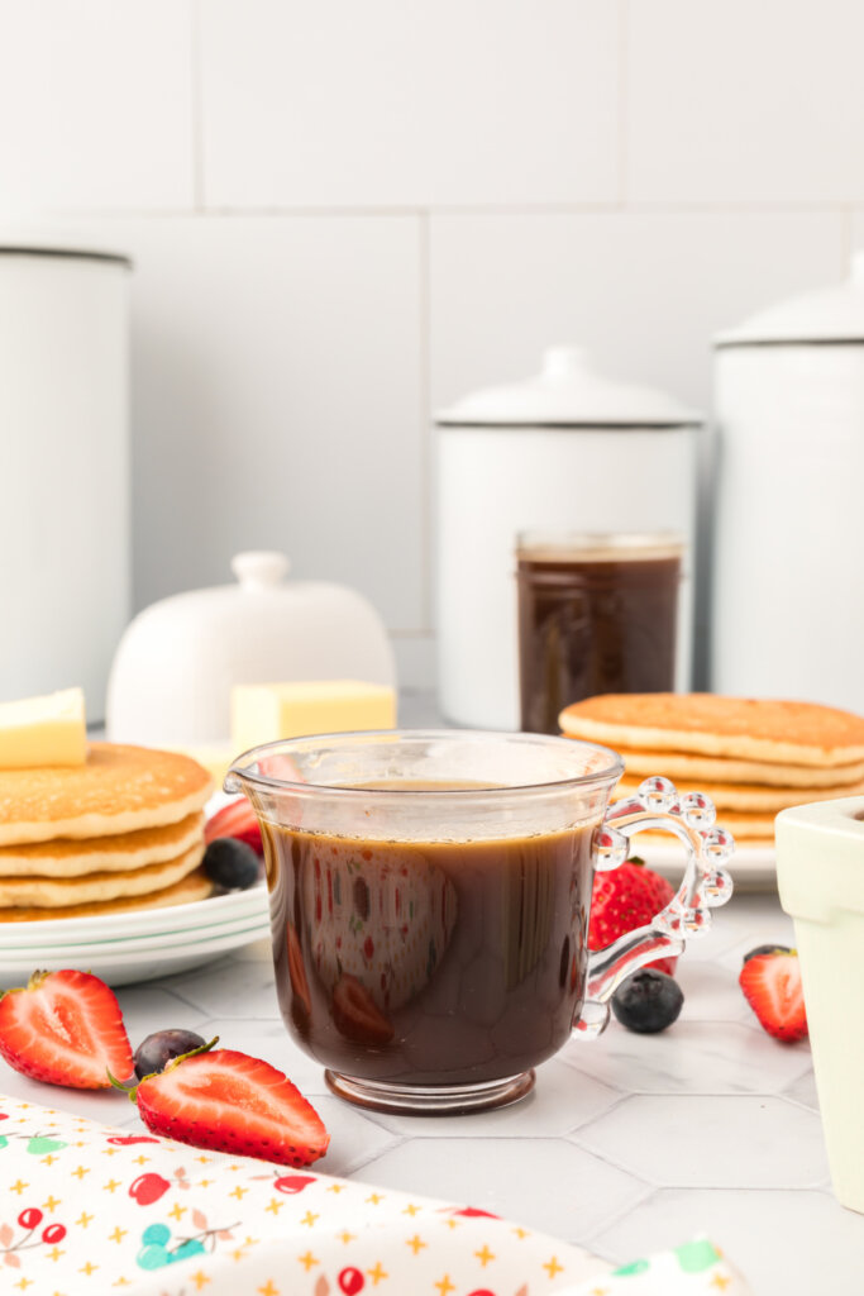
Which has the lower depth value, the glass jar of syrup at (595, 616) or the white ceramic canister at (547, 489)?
the glass jar of syrup
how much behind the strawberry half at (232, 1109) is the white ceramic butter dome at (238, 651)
35.4 centimeters
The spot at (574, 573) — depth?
80.7 centimeters
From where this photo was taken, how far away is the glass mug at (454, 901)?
55.1 centimeters
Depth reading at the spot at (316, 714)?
80.9 centimeters
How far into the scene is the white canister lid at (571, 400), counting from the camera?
92.1 centimeters
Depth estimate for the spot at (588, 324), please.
106.3 centimeters
